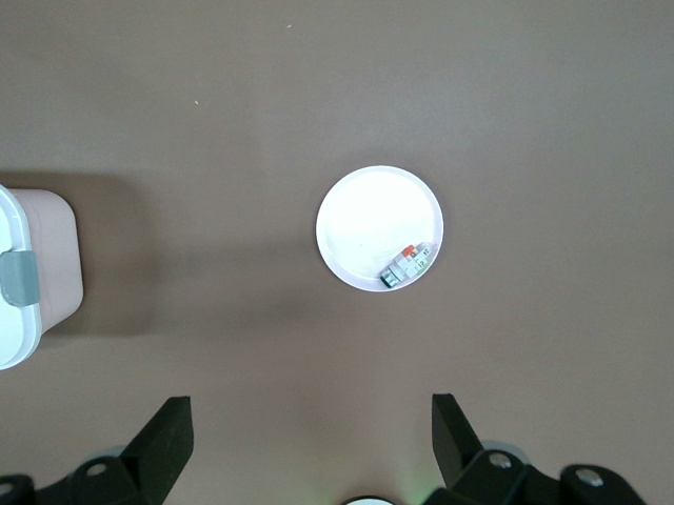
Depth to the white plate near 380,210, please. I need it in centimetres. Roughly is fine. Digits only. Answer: 60
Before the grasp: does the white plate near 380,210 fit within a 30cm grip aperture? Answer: Yep
